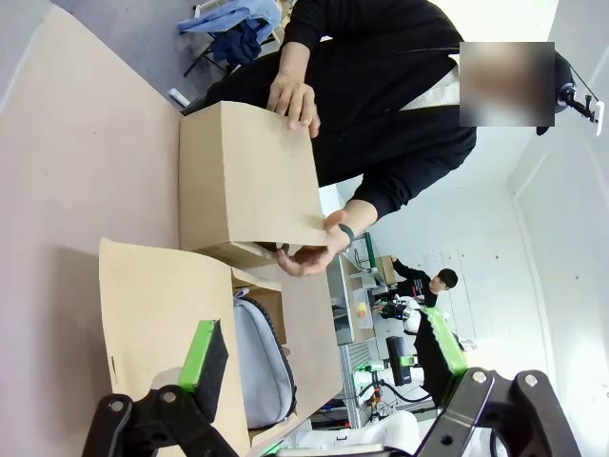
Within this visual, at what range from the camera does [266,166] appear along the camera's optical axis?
0.565 metres

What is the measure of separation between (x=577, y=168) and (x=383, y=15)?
9.413 feet

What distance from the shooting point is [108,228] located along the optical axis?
1.180 feet

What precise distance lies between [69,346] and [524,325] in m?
3.966

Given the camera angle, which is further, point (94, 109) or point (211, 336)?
point (94, 109)

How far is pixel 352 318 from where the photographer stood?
2142mm

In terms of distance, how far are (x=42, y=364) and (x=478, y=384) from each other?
331 millimetres

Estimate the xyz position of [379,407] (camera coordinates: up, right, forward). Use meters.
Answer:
(-1.350, 0.580, 2.403)

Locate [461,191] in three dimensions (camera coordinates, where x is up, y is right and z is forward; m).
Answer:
(0.488, 1.834, 3.745)

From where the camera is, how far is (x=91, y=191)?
0.341m

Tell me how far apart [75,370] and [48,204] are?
0.548 feet

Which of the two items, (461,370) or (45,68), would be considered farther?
(45,68)

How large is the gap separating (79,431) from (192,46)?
8.017ft

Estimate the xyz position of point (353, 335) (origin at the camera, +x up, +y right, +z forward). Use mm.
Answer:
(-647, 312, 2115)

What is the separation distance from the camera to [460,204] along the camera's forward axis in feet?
12.169

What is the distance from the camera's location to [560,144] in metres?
2.561

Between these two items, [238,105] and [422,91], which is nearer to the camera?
[238,105]

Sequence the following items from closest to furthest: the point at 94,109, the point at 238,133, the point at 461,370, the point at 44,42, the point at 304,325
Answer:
1. the point at 461,370
2. the point at 44,42
3. the point at 94,109
4. the point at 238,133
5. the point at 304,325

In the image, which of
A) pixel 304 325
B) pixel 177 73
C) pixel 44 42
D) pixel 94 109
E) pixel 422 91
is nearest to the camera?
pixel 44 42

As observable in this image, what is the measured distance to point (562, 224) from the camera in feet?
8.927

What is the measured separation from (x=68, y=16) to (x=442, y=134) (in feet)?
2.465

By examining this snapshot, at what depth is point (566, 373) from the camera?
2.596 metres

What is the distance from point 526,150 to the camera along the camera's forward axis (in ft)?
10.461
